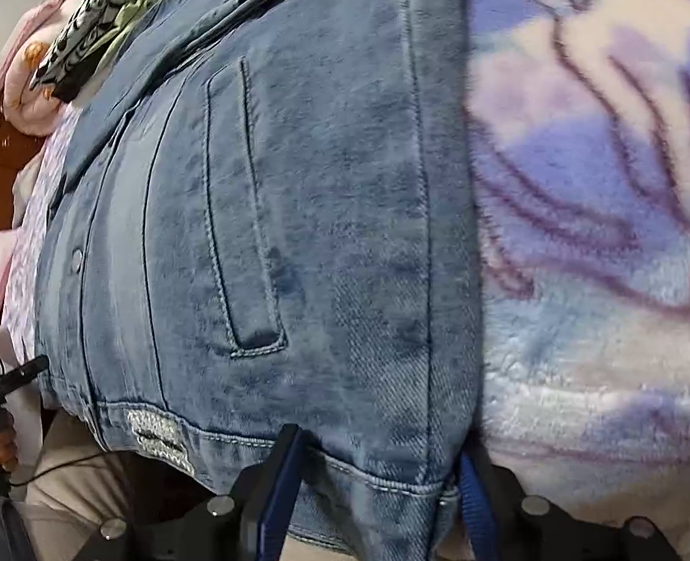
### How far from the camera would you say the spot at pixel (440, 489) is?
8.4 cm

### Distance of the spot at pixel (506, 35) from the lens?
8.5 cm

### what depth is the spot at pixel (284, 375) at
11.0 cm

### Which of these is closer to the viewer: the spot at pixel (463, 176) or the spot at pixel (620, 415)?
the spot at pixel (620, 415)

